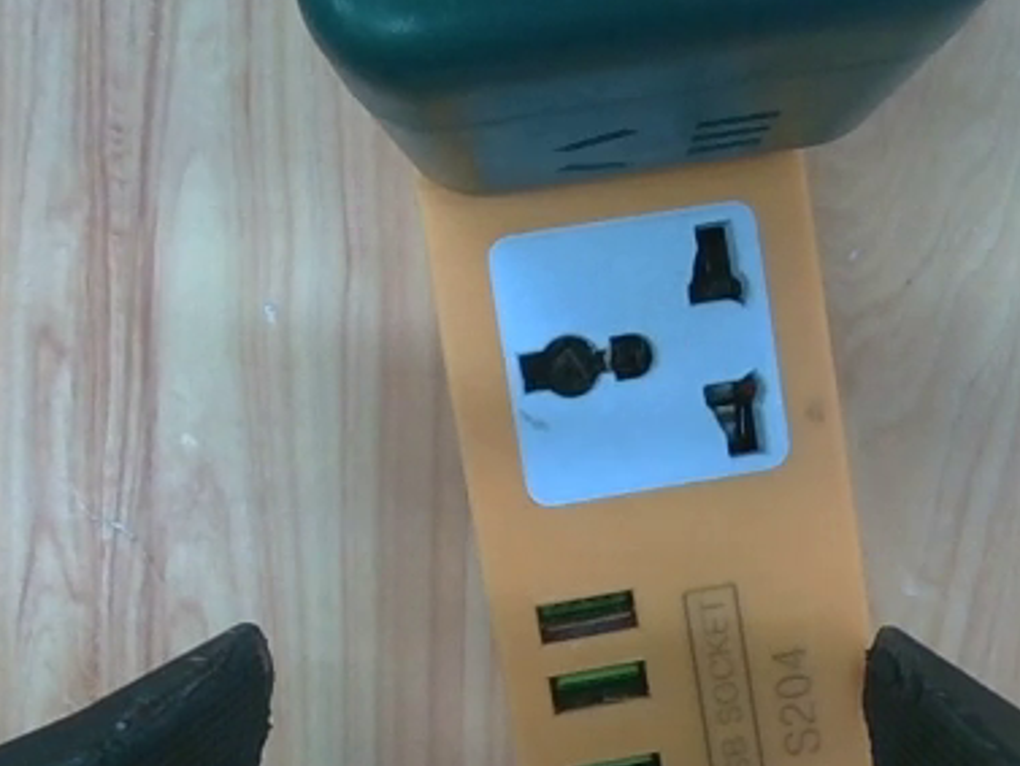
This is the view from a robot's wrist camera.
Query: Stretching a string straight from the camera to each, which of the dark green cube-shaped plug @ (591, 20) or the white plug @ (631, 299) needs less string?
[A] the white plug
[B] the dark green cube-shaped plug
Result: B
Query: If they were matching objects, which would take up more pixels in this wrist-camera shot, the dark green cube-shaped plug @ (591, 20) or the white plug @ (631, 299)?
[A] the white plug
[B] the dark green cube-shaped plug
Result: B
